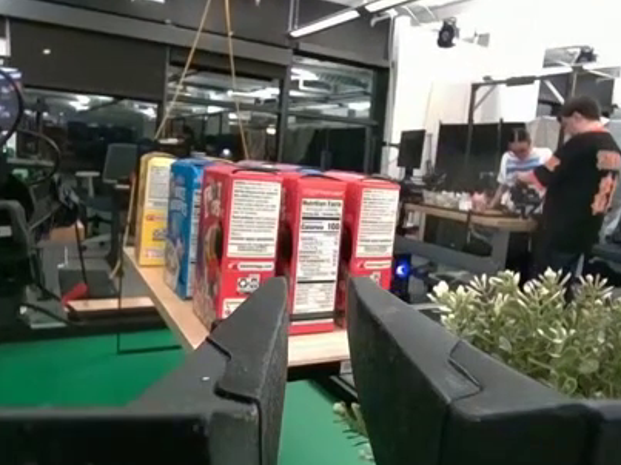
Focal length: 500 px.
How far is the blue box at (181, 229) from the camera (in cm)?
46.6
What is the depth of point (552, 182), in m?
2.775
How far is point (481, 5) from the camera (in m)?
4.790
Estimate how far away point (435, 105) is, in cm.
484.3
